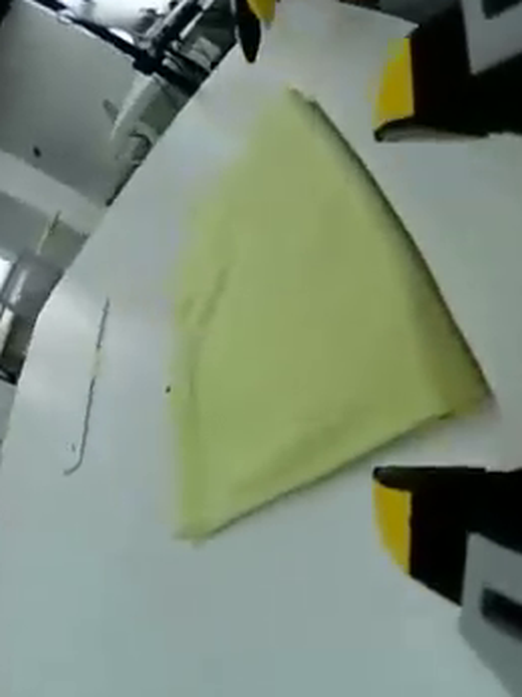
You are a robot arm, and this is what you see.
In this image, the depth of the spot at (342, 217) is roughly 28 centimeters.
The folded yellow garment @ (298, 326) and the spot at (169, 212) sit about 39 centimeters from each other.
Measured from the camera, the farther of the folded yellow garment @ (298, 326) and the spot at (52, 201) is the spot at (52, 201).
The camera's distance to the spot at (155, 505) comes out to 32 centimeters.
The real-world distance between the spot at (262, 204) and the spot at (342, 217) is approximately 12 centimeters.
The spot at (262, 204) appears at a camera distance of 37 centimeters.
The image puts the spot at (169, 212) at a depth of 58 centimeters.
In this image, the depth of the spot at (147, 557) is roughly 30 centimeters.
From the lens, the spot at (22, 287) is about 256 centimeters away.
